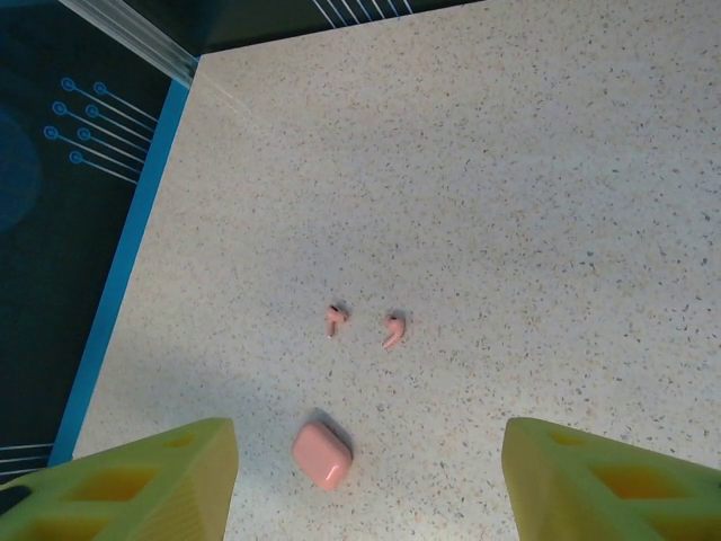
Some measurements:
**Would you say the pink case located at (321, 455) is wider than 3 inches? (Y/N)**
N

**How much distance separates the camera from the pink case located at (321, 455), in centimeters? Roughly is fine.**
It's 40 centimeters away.

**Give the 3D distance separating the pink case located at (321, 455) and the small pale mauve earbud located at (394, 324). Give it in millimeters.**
I get 137 millimeters.

